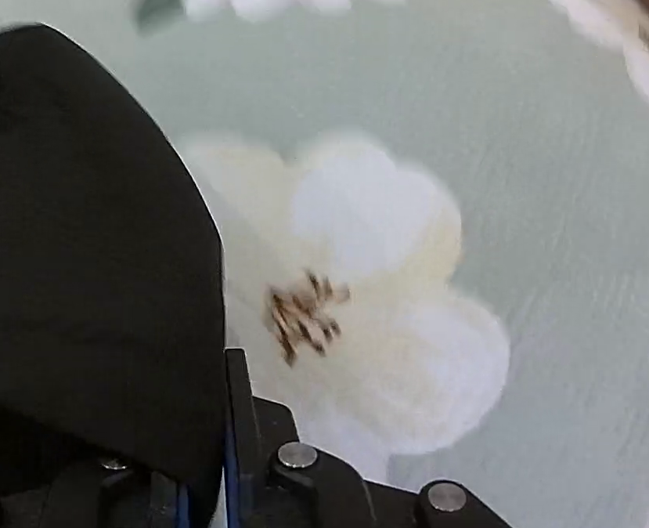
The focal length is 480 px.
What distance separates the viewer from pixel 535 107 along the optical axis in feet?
0.890

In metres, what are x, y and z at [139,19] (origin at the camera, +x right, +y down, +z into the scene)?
(-0.130, -0.184, 0.307)

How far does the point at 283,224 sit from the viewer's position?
0.226m

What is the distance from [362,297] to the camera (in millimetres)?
211

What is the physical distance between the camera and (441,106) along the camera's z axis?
0.267 metres

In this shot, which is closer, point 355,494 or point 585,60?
point 355,494

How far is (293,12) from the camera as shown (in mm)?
308

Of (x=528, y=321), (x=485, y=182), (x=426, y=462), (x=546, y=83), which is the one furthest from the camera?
(x=546, y=83)

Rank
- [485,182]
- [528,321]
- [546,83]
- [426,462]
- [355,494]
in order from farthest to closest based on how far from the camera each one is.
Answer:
1. [546,83]
2. [485,182]
3. [528,321]
4. [426,462]
5. [355,494]

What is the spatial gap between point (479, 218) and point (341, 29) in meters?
0.162

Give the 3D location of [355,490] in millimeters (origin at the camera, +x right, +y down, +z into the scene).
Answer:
(6, 36, 71)

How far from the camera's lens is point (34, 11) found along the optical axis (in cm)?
32.2

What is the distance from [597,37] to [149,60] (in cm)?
35.1

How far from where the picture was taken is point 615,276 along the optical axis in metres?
0.220

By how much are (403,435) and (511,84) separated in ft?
0.726

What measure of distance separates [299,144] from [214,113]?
5.4 centimetres

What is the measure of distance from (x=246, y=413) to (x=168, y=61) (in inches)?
10.35

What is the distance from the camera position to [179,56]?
284 millimetres

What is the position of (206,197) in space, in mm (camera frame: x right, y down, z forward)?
(-58, -33, 232)

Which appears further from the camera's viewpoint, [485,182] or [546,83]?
[546,83]

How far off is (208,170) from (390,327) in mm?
121

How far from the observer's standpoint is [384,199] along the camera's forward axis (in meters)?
0.235

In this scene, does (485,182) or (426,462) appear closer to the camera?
(426,462)
